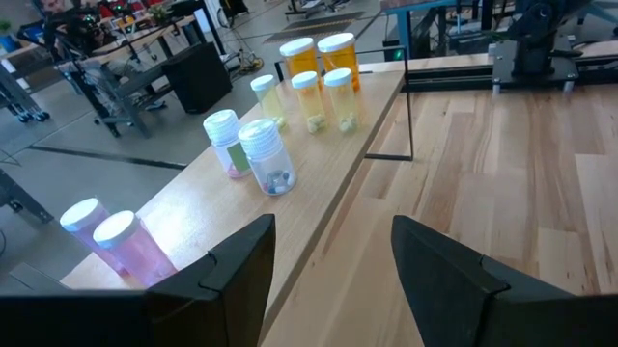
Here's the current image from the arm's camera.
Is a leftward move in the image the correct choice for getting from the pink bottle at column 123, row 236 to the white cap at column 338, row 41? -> no
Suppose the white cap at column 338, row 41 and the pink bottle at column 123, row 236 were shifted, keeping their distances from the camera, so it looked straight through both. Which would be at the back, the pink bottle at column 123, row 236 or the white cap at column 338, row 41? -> the white cap
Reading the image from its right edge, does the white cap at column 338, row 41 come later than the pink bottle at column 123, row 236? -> no
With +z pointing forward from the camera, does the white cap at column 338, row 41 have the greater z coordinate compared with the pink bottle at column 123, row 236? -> yes
